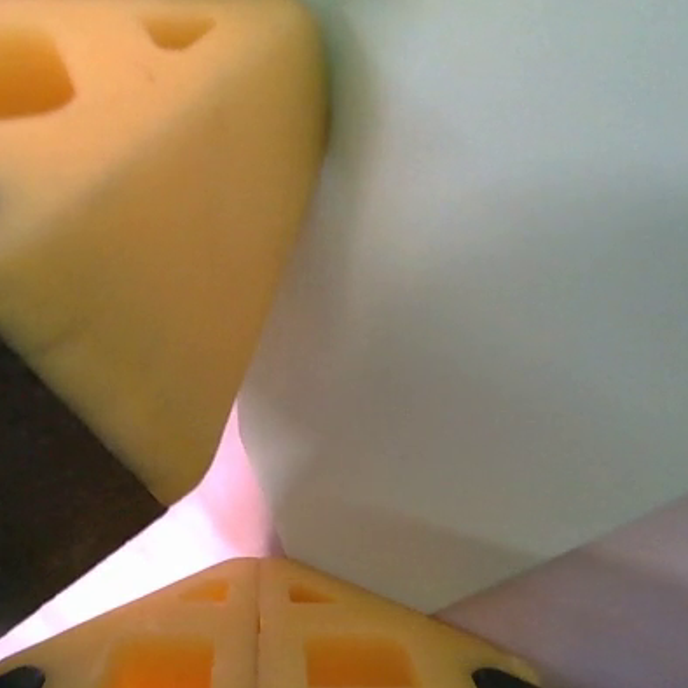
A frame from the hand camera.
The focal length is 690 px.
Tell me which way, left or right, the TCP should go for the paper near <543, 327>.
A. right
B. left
A
